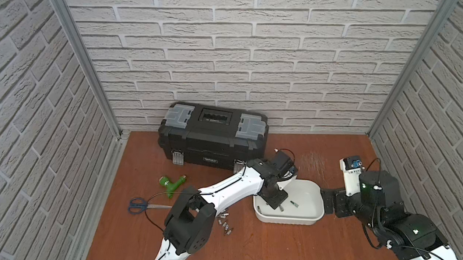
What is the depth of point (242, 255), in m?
0.88
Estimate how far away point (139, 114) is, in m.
1.19
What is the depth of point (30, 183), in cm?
72.6
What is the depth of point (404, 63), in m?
0.99
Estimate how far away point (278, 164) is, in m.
0.76
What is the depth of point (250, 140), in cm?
95.5
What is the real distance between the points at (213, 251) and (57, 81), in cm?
73.7
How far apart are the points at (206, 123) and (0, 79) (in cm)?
59.8
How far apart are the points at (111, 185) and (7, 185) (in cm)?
41.3
